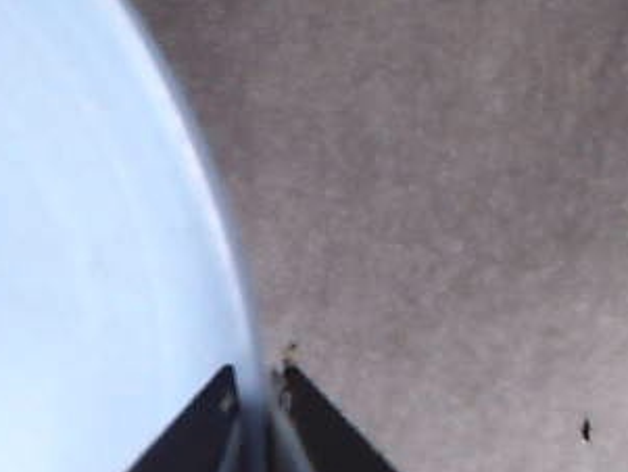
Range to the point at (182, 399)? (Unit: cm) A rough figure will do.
15cm
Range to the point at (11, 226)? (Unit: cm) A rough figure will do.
16cm
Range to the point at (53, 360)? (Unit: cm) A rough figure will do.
17cm
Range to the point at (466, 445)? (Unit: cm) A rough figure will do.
28cm
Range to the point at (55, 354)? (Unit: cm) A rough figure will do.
17cm
